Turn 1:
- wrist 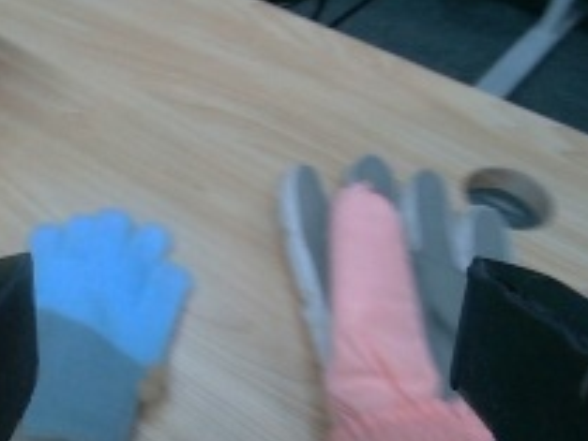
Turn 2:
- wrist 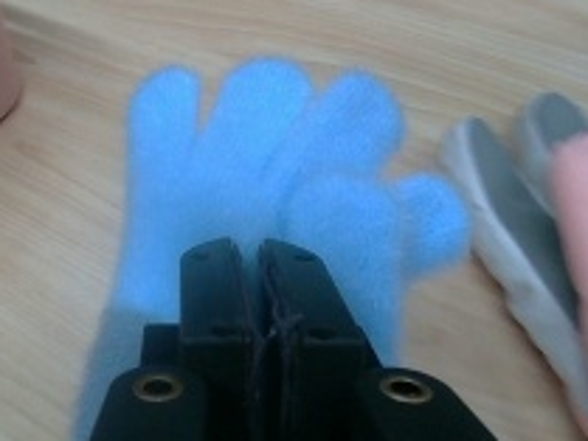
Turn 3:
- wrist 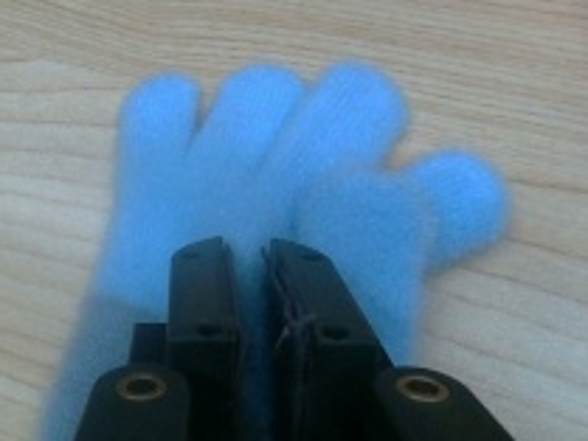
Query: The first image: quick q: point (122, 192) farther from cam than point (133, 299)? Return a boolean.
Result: true
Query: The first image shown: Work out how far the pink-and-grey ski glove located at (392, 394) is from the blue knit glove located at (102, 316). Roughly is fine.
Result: approx. 5 inches
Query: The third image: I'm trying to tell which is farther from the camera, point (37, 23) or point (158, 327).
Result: point (37, 23)
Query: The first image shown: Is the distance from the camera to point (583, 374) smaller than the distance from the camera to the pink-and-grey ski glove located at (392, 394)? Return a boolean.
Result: true
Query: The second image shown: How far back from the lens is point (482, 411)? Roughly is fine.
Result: approx. 9 inches
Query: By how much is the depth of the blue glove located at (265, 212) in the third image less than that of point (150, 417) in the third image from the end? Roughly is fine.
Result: 6 inches
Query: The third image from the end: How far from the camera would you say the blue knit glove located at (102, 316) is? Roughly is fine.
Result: approx. 11 inches
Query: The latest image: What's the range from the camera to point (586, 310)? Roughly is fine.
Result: approx. 5 inches
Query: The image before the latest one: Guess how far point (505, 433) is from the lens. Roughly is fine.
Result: approx. 9 inches
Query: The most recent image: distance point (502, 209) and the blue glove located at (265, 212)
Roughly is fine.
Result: approx. 2 inches
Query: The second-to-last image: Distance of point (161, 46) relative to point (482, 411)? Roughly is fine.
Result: approx. 10 inches
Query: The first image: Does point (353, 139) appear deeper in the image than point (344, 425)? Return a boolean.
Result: true
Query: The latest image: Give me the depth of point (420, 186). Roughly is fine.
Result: approx. 4 inches
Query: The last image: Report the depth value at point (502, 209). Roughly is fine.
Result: approx. 5 inches
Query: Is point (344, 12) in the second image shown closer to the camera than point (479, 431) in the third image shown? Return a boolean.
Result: false
